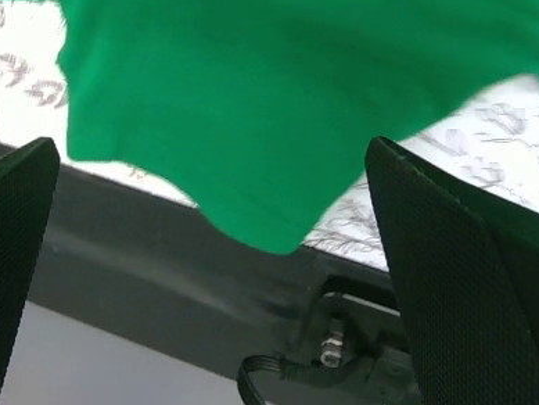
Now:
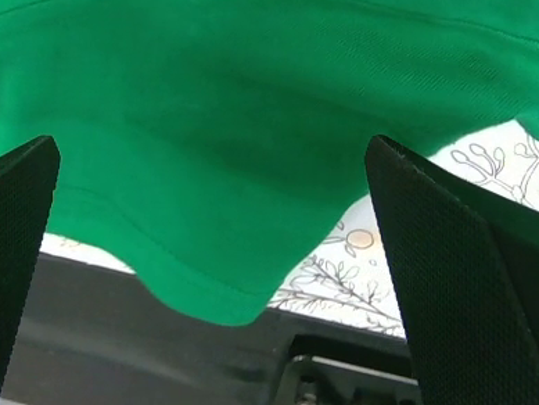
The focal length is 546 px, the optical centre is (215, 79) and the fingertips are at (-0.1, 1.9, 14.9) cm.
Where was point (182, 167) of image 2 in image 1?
[240, 108]
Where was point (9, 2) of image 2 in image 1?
out of view
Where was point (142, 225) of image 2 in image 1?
[201, 159]
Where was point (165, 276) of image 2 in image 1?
[218, 205]
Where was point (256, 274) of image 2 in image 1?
[298, 206]
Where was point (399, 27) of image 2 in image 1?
out of view
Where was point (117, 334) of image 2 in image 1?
[169, 262]
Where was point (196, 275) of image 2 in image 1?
[243, 206]
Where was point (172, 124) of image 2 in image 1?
[238, 67]
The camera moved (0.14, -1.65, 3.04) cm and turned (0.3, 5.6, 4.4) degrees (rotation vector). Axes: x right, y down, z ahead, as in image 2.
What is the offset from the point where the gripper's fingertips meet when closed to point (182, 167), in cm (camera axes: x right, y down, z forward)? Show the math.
Match in image 1: (240, 108)
Lens distortion: small
Without the rotation = (240, 108) rotated by (-0.3, -5.6, -4.4) degrees = (189, 111)
Parallax in y = 111 - 167 = -56 px
Pixels from centre = 111 - 79 = 32 px
Depth = (focal length * move down - pixels from centre * move ahead) / parallax = (546 * (-1.65) - 32 * 3.04) / (-56) = (-900.9 - 97.28) / (-56) = -998.18 / (-56) = 17.8 cm
Right of the camera = (x - centre x) * depth / focal length = (182 - 215) * 17.8 / 546 = -1.1 cm
Down from the camera = (y - centre y) * depth / focal length = (167 - 79) * 17.8 / 546 = 2.9 cm
Offset = (right, down, depth) - fingertips = (-1.1, 2.9, 17.8) - (-0.1, 1.9, 14.9) = (-1.0, 1.0, 2.9) cm
Is that point where the fingertips would close? no
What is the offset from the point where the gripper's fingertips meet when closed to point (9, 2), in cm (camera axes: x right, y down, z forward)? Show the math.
Match in image 1: out of view, so can't triangulate
Depth by eye: about 15.6 cm
Right of the camera = (x - centre x) * depth / focal length = (9 - 215) * 15.6 / 546 = -5.9 cm
Down from the camera = (y - centre y) * depth / focal length = (2 - 79) * 15.6 / 546 = -2.2 cm
Offset = (right, down, depth) - fingertips = (-5.9, -2.2, 15.6) - (-0.1, 1.9, 14.9) = (-5.8, -4.1, 0.7) cm
Is that point where the fingertips would close? no
